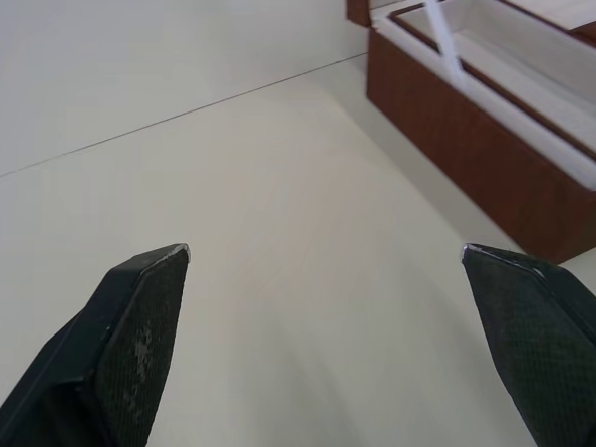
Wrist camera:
Along the camera's viewing axis, the point at (x=586, y=245) is 17.1 cm out.
Along the camera's viewing axis, the point at (x=170, y=336) is 8.6 cm out.
The photo places the point at (x=358, y=271) at a depth of 19.0 cm.
The distance between the camera and the point at (x=486, y=260) comes out to 9.0 cm.
